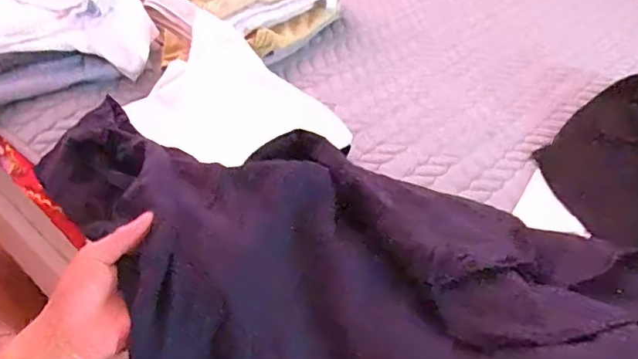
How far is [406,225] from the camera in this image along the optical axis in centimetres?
53.0

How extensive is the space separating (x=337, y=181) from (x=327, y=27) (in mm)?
598

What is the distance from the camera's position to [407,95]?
0.903 metres

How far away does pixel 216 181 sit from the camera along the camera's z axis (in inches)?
19.37

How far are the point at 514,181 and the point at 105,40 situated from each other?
0.592 m

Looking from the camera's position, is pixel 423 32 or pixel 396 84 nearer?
pixel 396 84

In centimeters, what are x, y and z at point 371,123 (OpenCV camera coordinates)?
(6.9, -7.9, 80.2)

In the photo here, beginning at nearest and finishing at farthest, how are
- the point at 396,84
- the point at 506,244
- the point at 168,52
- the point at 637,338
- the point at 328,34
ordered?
the point at 637,338
the point at 506,244
the point at 168,52
the point at 396,84
the point at 328,34

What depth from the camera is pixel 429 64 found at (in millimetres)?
1004

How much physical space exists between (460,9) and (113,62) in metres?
0.784

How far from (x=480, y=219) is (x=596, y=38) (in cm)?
78.4

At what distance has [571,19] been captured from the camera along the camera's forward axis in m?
1.266

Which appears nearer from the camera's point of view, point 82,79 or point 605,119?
point 82,79

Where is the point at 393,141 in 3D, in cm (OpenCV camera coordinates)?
(9.8, -5.0, 77.5)

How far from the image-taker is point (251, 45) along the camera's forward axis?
831 millimetres

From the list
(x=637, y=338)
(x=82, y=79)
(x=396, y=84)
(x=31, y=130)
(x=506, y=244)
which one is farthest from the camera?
(x=396, y=84)

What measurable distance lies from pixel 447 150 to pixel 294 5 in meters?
0.364

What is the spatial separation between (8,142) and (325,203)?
17.92 inches

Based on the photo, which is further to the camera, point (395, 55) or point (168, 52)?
point (395, 55)

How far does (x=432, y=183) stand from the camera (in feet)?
2.340

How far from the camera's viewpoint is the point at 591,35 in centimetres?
121.7

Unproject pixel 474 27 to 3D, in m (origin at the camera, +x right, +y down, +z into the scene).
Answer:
(0.295, -0.295, 1.161)

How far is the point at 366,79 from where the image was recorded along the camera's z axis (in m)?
0.918
